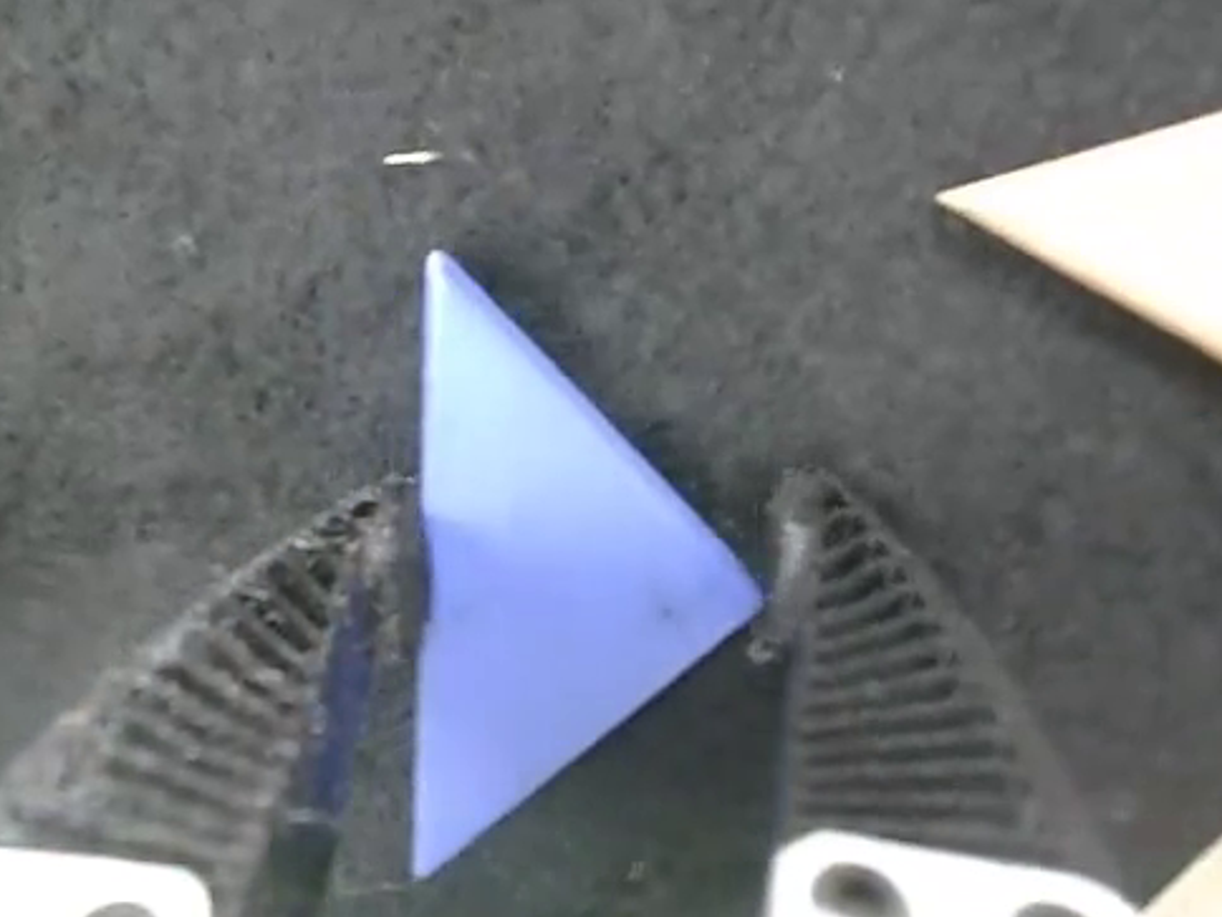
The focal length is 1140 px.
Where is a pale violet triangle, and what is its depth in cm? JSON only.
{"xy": [541, 579], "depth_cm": 11.8}
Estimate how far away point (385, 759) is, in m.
0.133
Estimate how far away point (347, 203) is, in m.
0.118
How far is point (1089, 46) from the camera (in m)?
0.110
